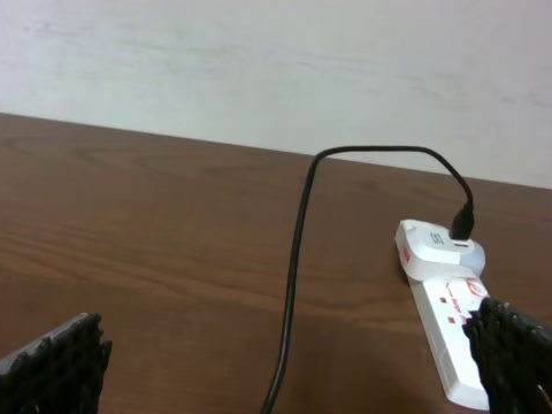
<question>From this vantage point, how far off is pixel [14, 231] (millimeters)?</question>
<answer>368 mm</answer>
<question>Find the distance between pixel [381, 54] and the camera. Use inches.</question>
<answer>20.9 in</answer>
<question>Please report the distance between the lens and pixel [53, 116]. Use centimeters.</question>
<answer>63.5 cm</answer>
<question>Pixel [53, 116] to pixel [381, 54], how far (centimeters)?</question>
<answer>54.6 cm</answer>
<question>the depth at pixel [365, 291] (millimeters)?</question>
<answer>348 mm</answer>
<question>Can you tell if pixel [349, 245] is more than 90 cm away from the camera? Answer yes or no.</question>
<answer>no</answer>
